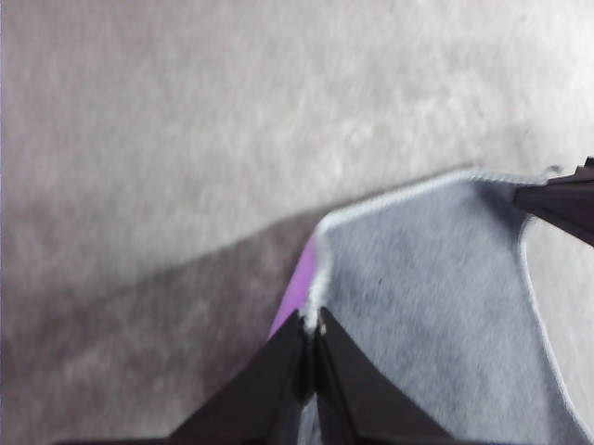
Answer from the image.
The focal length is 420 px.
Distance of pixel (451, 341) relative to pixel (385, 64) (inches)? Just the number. 6.1
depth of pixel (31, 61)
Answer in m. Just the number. 0.119
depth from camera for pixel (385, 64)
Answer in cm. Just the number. 23.6
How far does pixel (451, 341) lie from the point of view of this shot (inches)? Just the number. 8.7
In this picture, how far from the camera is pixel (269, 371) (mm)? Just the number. 88
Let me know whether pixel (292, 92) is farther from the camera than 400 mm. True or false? False.
